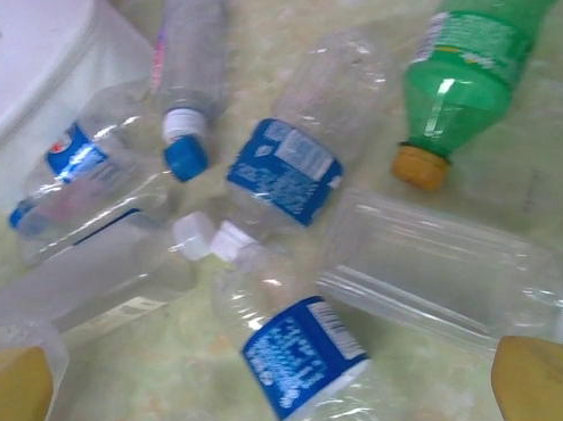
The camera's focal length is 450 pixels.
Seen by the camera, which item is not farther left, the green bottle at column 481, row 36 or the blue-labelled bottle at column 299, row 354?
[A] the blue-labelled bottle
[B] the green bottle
B
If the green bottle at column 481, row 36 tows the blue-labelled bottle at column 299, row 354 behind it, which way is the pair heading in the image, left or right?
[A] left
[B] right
B
